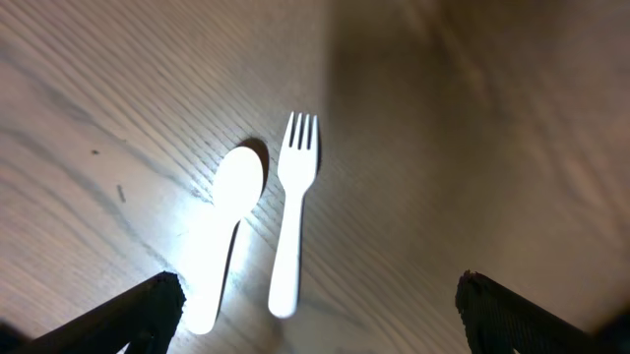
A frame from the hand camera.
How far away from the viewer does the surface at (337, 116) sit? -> The depth is 0.219 m.
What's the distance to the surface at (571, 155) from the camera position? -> Somewhere near 0.226 m.
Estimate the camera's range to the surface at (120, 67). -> Roughly 0.210 m from the viewpoint.
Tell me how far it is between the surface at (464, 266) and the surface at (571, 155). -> ~0.111 m
